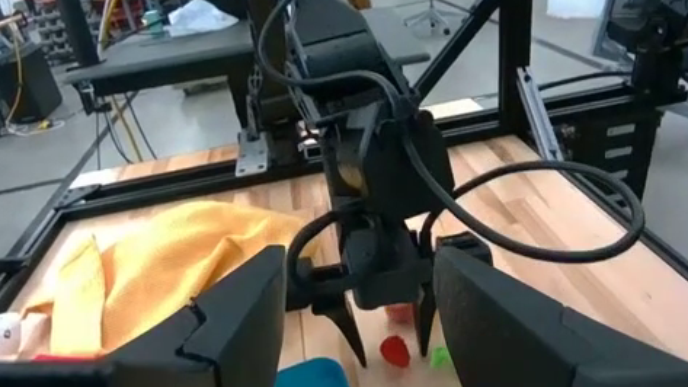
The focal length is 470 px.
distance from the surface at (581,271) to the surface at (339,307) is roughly 36.6 cm
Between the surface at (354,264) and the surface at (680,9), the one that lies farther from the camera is the surface at (680,9).
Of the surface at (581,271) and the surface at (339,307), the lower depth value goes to the surface at (339,307).
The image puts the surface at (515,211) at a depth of 76.8 cm.
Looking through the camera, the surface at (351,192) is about 36.4 cm away.
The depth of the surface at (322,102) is 36.2 cm.
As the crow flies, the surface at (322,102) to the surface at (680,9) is 102.5 cm.
